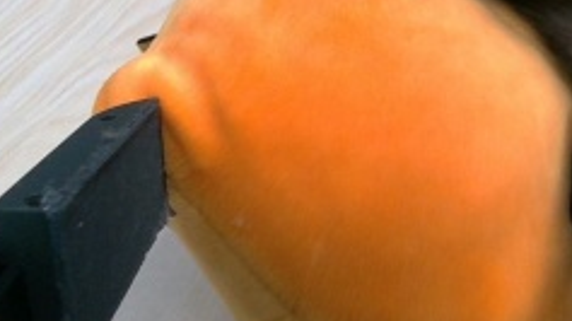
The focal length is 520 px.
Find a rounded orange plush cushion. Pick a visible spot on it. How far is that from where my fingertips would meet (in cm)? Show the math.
Where the fingertips would meet: pixel (368, 122), depth ~ 11.2 cm
Rounded orange plush cushion: pixel (368, 100), depth ~ 8.6 cm
Ahead = object depth - fingertip depth = 8.6 - 11.2 = -2.6 cm
Right of the fingertips ~ -0.3 cm
Down from the fingertips ~ -0.5 cm
Straight-line distance = sqrt(ahead**2 + right**2 + down**2) = sqrt((-2.6)**2 + (-0.3)**2 + (-0.5)**2) = 2.7 cm
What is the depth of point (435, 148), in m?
0.084
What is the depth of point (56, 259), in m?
0.061
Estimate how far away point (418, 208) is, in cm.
8.4
